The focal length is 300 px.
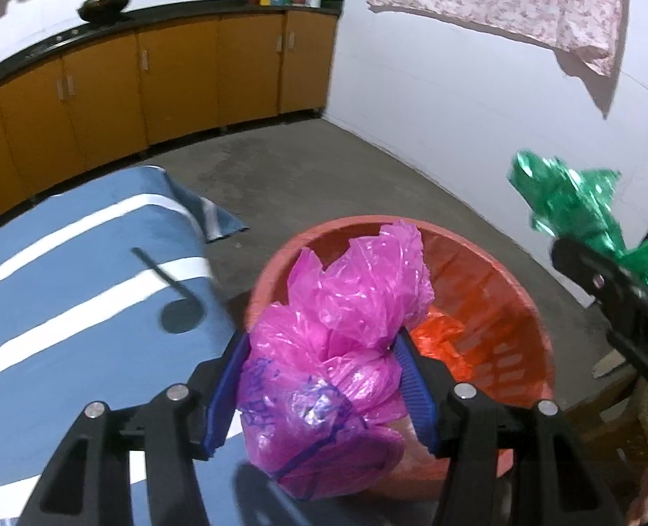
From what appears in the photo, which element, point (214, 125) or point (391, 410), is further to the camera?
point (214, 125)

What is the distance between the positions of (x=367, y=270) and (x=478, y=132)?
1.325m

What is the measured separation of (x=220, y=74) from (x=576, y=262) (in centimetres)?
165.1

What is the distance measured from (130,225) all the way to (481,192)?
136.6 cm

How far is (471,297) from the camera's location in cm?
32.5

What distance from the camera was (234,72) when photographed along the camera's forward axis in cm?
129.1

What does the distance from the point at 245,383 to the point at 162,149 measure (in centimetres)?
170.2

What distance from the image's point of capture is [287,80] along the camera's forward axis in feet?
4.963

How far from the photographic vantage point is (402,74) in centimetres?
126.4

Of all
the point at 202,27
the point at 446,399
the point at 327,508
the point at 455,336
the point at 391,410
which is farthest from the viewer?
the point at 202,27

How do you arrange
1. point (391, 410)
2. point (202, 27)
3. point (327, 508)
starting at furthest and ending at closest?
1. point (202, 27)
2. point (327, 508)
3. point (391, 410)

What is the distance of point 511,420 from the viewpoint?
0.063 m

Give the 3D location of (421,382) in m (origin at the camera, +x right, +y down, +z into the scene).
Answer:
(0.028, 0.035, 0.079)

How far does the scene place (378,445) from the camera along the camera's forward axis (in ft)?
0.283

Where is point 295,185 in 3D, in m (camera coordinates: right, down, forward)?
(-0.123, -0.334, 1.251)

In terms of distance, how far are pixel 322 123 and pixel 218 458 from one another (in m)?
1.956

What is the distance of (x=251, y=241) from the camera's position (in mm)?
987

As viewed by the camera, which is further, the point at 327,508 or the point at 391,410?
the point at 327,508

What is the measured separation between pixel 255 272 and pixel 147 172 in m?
0.568

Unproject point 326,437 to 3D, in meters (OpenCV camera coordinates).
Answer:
(0.001, 0.051, 0.077)

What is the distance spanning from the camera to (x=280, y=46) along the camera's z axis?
4.333 feet

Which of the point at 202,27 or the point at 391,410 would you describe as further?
the point at 202,27

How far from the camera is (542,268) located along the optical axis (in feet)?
3.495
